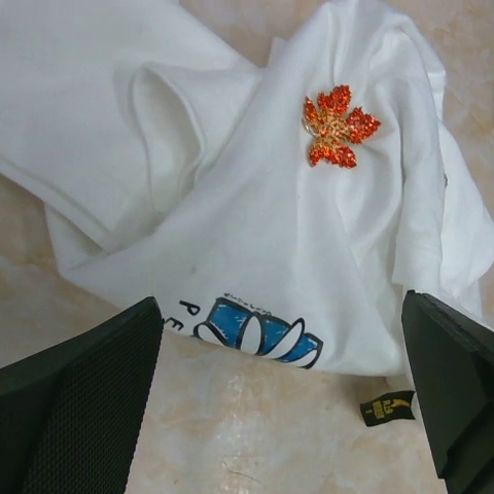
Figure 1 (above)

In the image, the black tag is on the right.
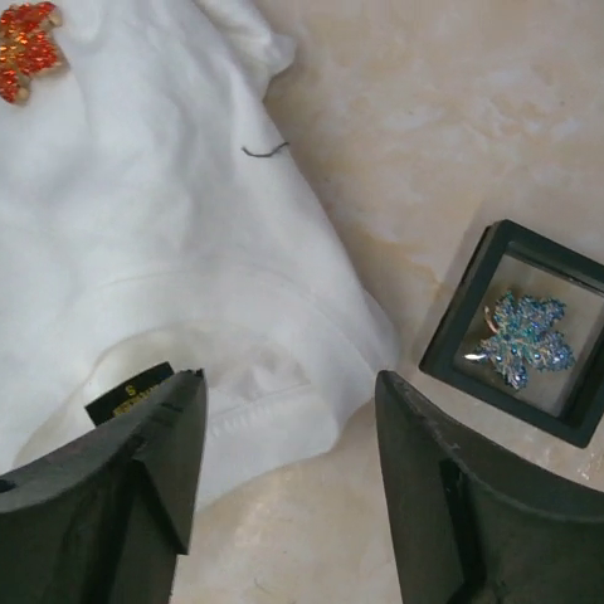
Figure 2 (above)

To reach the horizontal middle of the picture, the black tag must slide right.
